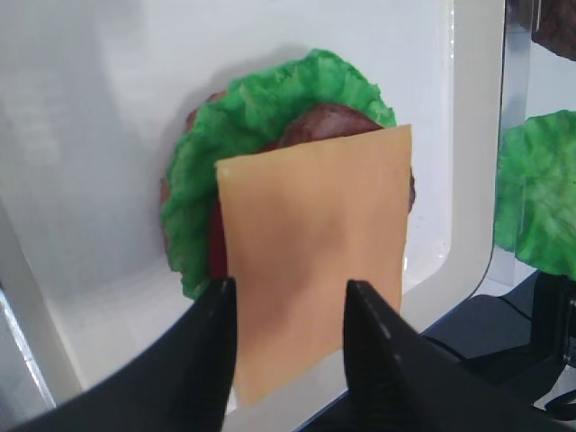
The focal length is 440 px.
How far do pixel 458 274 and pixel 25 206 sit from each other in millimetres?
251

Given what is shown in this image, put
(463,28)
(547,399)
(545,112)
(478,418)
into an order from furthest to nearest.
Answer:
(547,399) > (545,112) > (463,28) > (478,418)

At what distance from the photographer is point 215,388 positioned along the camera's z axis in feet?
0.30

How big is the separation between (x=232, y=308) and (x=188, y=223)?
5.3 centimetres

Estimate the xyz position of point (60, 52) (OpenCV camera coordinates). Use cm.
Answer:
(-7.1, -4.5, 13.8)

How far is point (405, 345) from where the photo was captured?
0.08 m

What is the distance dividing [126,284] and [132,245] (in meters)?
0.02

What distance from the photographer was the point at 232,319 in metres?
0.11

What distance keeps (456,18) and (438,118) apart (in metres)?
0.05

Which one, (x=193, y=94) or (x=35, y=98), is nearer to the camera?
(x=35, y=98)

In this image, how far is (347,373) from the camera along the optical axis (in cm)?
11.5

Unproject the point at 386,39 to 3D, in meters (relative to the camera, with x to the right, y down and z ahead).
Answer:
(0.047, -0.077, 0.216)

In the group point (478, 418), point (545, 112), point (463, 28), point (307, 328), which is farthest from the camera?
point (545, 112)

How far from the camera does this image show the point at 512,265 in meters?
0.31

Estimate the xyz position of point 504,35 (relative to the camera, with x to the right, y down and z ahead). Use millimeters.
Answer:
(113, -85, 234)

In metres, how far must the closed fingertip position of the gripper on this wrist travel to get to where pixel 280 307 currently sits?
0.03

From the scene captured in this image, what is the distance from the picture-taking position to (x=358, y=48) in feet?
0.68

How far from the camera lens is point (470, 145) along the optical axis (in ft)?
0.87

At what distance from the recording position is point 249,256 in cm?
13.4

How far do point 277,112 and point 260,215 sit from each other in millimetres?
47

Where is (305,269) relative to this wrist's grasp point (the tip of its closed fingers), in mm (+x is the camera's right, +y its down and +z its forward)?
(4, -3, 28)

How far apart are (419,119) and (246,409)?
0.18 meters

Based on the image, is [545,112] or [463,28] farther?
[545,112]

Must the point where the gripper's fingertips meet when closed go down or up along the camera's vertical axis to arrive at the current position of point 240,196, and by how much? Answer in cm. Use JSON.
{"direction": "up", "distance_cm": 2.8}

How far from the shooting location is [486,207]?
275 millimetres

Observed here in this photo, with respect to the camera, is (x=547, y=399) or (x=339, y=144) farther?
(x=547, y=399)

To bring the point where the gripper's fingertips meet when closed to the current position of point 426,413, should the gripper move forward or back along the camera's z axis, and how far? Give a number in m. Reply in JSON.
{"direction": "back", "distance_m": 0.059}
